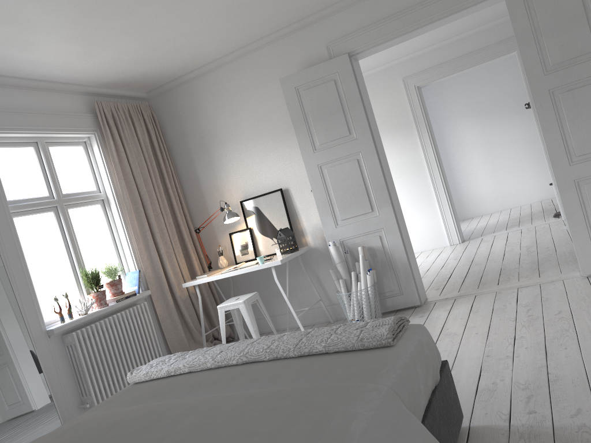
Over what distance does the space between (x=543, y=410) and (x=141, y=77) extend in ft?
14.2

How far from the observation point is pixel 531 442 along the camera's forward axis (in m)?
2.06

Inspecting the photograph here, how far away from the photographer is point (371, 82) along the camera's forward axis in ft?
24.8

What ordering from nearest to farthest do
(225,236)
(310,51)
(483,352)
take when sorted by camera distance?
(483,352)
(310,51)
(225,236)

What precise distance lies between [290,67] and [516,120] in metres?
6.12

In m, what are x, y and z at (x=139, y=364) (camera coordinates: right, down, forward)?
(-1.33, 1.23, 4.36)

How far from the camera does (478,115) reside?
31.5ft

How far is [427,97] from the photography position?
9929 millimetres

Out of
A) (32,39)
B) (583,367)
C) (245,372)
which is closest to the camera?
(245,372)

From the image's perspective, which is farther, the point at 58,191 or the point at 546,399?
the point at 58,191

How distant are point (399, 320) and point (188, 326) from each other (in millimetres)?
3157

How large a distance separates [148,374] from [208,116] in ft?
10.7

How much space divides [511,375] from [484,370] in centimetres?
19

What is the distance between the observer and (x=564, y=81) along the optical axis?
3.86 m

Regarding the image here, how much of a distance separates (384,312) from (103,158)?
2974mm

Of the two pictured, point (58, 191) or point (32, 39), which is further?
point (58, 191)

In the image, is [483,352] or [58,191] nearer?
[483,352]

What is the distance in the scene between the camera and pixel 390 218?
457cm

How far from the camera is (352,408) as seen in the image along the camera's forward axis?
5.09 ft

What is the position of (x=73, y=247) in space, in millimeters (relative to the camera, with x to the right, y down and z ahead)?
(-1869, 231, 4310)

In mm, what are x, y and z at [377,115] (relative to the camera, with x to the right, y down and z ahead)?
(1211, -1553, 7593)

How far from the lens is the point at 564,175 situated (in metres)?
3.95

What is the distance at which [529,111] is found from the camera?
9244 mm
